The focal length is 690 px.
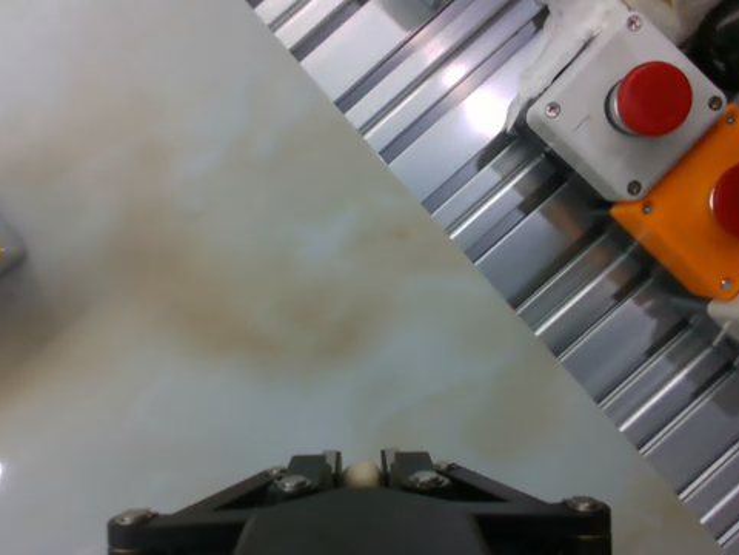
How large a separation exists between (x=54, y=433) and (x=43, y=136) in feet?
0.559

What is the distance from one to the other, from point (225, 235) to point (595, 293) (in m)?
0.224

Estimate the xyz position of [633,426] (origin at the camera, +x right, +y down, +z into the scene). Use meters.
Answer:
(0.161, 0.091, 0.427)

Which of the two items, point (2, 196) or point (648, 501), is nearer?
point (2, 196)

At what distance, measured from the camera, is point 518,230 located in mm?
417

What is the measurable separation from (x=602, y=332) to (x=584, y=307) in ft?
0.062

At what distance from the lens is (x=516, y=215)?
0.417m

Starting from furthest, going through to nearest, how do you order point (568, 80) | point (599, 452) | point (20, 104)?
point (599, 452) > point (20, 104) > point (568, 80)

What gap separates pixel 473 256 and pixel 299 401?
5.31 inches

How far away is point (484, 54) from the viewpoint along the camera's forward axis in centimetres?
41.1

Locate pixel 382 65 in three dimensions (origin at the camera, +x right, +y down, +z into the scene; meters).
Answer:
(0.008, -0.124, 0.408)

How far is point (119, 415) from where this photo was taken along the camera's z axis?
407 mm

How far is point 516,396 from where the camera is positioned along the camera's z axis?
1.374 feet

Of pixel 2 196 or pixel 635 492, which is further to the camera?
pixel 635 492

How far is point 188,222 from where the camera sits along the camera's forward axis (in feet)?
1.324

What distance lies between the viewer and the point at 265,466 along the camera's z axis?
41.3 cm

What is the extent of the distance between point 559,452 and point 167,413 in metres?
0.235

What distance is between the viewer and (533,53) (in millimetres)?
412

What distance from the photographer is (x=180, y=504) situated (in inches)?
16.19

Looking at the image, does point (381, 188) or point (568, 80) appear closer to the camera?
point (568, 80)

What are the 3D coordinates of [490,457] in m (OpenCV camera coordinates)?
(0.073, 0.108, 0.419)

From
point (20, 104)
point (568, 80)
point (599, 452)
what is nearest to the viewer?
point (568, 80)

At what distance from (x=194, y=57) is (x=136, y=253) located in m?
0.117
